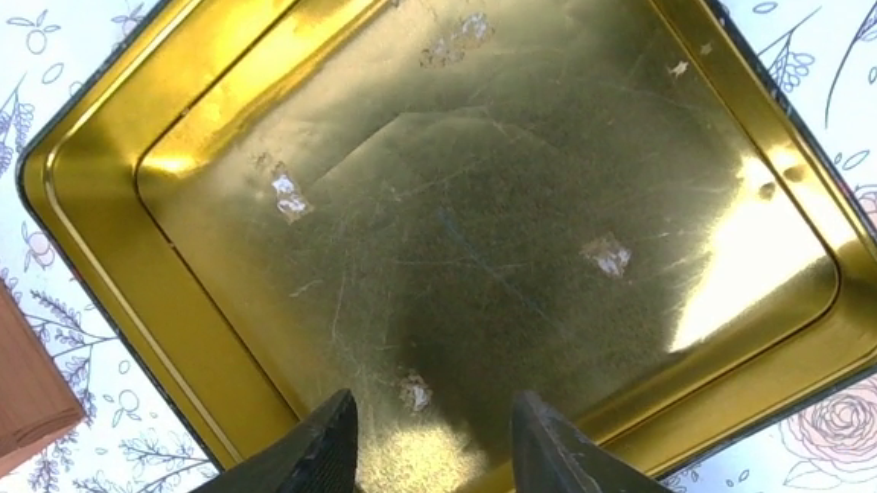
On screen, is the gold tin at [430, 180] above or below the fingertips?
above
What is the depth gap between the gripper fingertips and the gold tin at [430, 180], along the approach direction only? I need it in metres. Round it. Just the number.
0.08
